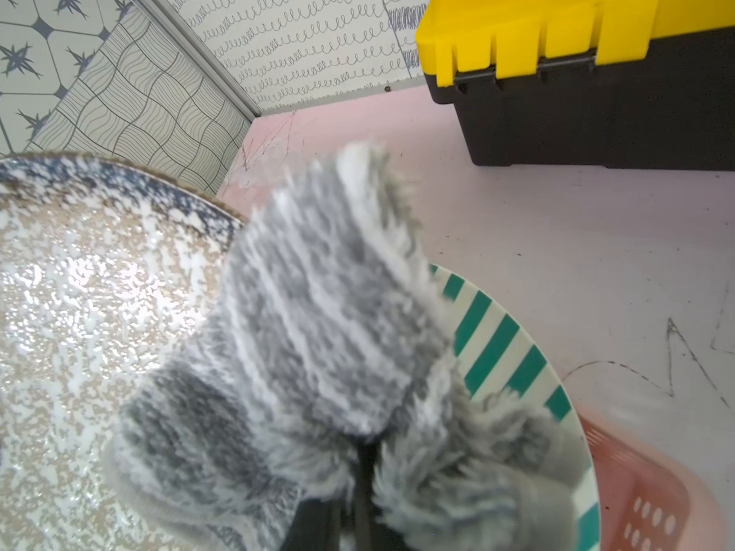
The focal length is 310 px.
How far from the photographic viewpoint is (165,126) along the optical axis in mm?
555

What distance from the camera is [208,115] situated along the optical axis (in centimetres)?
62.2

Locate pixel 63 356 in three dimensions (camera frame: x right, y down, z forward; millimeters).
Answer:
(-132, 33, 124)

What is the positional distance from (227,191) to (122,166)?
54.9 centimetres

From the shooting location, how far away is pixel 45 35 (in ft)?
1.33

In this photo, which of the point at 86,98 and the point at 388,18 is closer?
the point at 388,18

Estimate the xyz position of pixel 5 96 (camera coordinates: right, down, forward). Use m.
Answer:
(-0.501, -0.230, 0.381)

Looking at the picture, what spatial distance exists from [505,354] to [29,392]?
0.24 m

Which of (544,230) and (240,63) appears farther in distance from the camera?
(240,63)

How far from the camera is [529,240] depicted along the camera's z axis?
301mm

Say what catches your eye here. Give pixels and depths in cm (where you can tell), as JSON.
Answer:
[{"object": "glistening plate", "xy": [48, 295], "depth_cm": 11.8}, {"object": "cloth", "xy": [325, 334]}]

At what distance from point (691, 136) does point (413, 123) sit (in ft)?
0.89

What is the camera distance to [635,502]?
178 millimetres

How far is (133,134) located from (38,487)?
0.56m

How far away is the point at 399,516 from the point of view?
7.1cm

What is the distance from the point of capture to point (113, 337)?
120 millimetres

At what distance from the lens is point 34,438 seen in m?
0.13

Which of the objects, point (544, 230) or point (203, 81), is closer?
point (544, 230)
